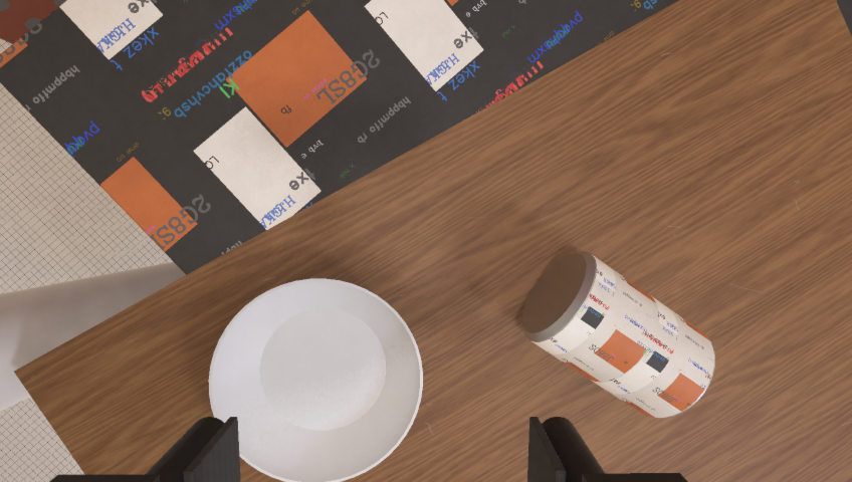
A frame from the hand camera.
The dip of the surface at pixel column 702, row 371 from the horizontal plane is 14 deg.
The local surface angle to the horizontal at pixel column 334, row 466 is 51 deg.
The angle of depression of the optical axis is 84 deg.
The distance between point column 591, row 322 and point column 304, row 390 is 21 centimeters.
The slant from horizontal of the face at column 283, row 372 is 0 deg.
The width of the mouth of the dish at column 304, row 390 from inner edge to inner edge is 14 centimeters.
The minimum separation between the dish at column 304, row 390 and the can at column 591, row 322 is 8 centimeters.
